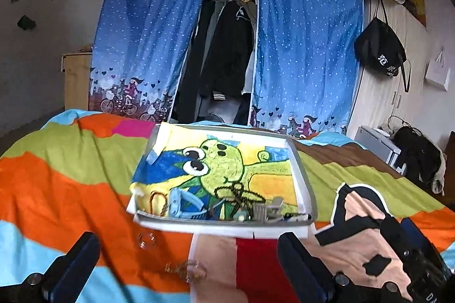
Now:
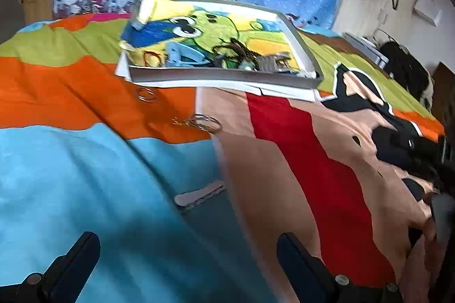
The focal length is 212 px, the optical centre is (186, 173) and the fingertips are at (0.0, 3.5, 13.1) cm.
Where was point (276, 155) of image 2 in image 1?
out of view
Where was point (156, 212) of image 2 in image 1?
out of view
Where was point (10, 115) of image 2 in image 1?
[36, 228]
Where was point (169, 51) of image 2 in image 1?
[171, 201]
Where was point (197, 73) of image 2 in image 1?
[193, 225]
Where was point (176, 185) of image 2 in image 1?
out of view
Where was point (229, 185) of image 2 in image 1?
out of view
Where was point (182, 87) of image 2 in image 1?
[181, 233]
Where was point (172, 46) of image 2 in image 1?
[174, 195]
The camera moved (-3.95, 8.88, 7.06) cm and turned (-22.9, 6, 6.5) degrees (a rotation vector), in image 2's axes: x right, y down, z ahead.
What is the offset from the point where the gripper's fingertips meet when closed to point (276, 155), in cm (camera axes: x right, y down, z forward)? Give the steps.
In image 1: out of view, so can't triangulate
Estimated depth ≈ 22.8 cm
Right of the camera ≈ 10.4 cm
Down from the camera ≈ -2.1 cm
Offset = (right, down, depth) - fingertips = (10.4, -2.1, 22.8) - (0.0, 3.5, 13.1) = (10.4, -5.6, 9.7) cm
Would closing now pinch that exact spot? no
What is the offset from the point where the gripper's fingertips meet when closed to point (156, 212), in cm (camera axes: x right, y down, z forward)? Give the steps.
In image 1: out of view, so can't triangulate
Estimated depth ≈ 16.8 cm
Right of the camera = (x - centre x) × depth / focal length = (156 - 186) × 16.8 / 212 = -2.4 cm
Down from the camera = (y - centre y) × depth / focal length = (212 - 173) × 16.8 / 212 = 3.1 cm
Offset = (right, down, depth) - fingertips = (-2.4, 3.1, 16.8) - (0.0, 3.5, 13.1) = (-2.4, -0.4, 3.7) cm
Would closing now pinch that exact spot? no
